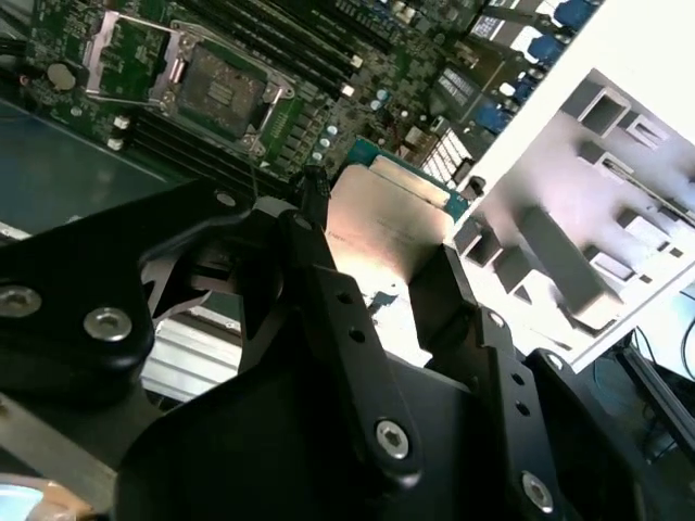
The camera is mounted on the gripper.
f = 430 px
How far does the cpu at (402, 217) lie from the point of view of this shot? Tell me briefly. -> That's 0.150 m.
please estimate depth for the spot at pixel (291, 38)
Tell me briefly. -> Its depth is about 0.324 m.
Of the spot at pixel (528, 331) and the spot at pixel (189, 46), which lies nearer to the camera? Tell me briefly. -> Closer: the spot at pixel (189, 46)
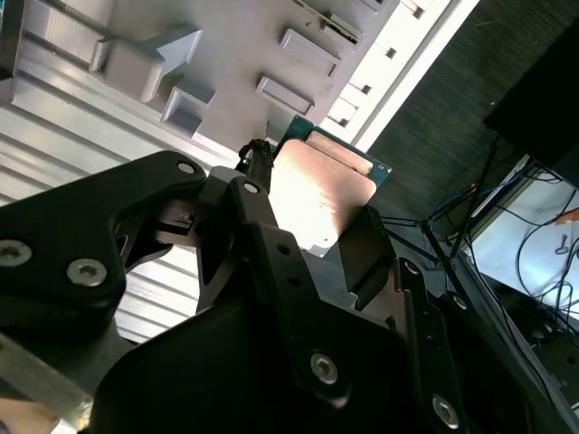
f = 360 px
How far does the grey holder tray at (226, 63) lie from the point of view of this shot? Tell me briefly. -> That's 0.339 m.
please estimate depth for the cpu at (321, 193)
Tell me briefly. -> Its depth is about 0.148 m.
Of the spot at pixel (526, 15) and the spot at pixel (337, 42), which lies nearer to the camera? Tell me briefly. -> Closer: the spot at pixel (337, 42)
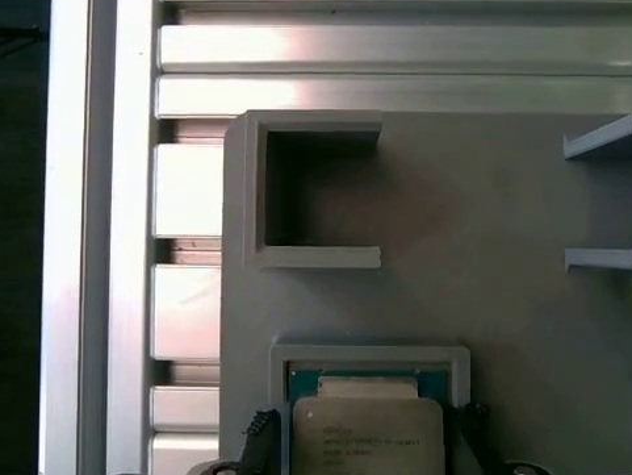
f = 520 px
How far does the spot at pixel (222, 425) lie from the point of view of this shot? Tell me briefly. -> That's 0.166 m.
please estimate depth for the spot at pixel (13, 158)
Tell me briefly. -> Its depth is about 1.049 m.
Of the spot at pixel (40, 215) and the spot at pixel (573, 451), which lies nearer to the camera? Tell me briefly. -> Closer: the spot at pixel (573, 451)
